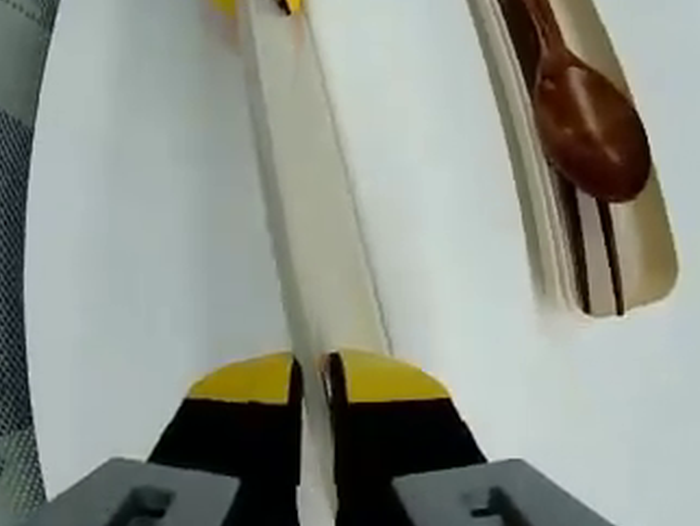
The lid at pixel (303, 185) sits 0.149 m from the camera.
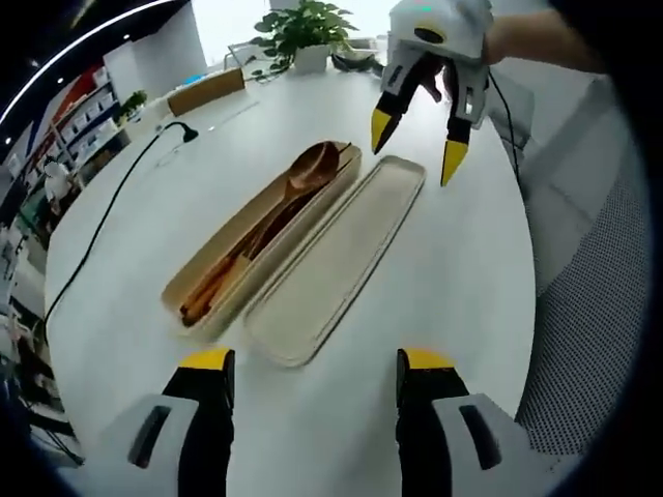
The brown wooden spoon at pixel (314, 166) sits 0.178 m from the camera.
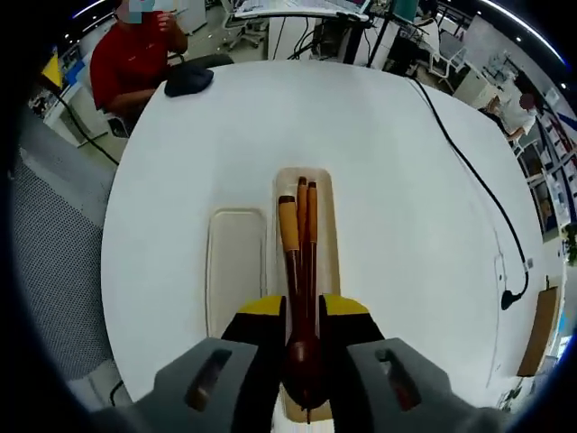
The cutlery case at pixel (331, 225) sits 0.157 m from the camera.
